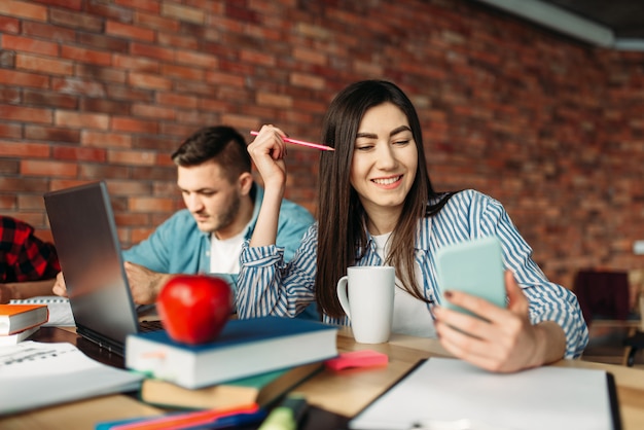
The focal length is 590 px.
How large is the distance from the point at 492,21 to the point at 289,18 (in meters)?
1.93

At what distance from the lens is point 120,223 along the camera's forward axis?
8.73 feet

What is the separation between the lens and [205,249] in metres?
2.26

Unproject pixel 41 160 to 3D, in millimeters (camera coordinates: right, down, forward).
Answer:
(-1171, -226, 2443)

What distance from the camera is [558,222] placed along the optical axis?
4.97m

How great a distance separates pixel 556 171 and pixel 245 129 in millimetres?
3090

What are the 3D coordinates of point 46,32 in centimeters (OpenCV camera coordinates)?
(-114, -76, 242)

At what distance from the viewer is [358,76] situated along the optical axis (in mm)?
3590

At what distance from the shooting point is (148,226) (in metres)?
2.74

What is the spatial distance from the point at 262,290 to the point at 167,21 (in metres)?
1.94

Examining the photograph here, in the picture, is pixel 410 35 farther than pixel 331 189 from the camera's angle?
Yes

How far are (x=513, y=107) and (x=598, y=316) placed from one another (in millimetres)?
1703

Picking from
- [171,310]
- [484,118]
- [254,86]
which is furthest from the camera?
[484,118]

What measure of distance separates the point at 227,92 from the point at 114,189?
77 centimetres

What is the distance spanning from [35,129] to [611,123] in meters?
4.87

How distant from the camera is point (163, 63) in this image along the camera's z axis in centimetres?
275

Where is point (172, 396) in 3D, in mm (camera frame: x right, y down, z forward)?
(-170, 206, 663)

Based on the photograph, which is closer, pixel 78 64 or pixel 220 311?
pixel 220 311

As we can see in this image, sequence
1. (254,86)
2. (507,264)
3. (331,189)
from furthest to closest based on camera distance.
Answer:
(254,86) → (331,189) → (507,264)

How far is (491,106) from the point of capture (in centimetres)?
444

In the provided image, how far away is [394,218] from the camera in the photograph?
1470 mm

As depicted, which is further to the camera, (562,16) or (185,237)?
(562,16)

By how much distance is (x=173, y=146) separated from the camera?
2797 mm
